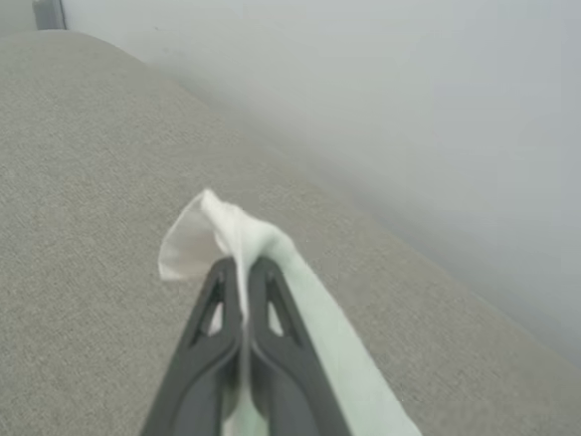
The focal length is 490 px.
Of the surface at (420, 20) and the surface at (18, 339), which is a longer way from the camera?
My answer is the surface at (420, 20).

Camera distance of the surface at (511, 90) (m)? Roughly is fine.
Approximately 0.47 m.

Let me know the depth of the surface at (68, 109). In m, please. Roughly is fine.
The depth is 0.48 m.

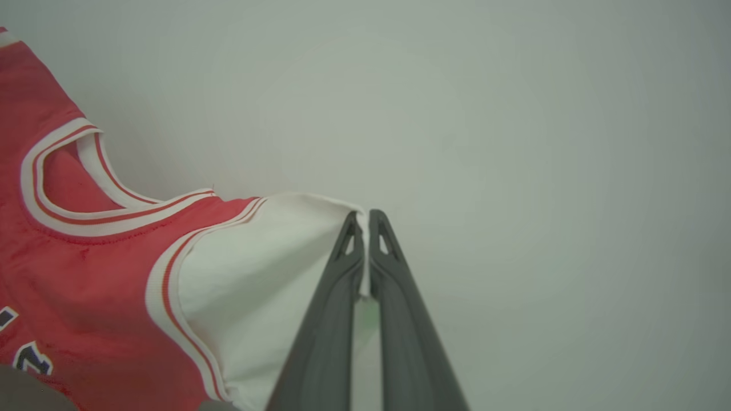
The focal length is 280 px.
Camera distance of the surface at (610, 115) (m)? Roughly is fine.
Approximately 0.26 m.

Let me know the depth of the surface at (257, 93). In m, please. Roughly is fine.
The depth is 0.31 m.

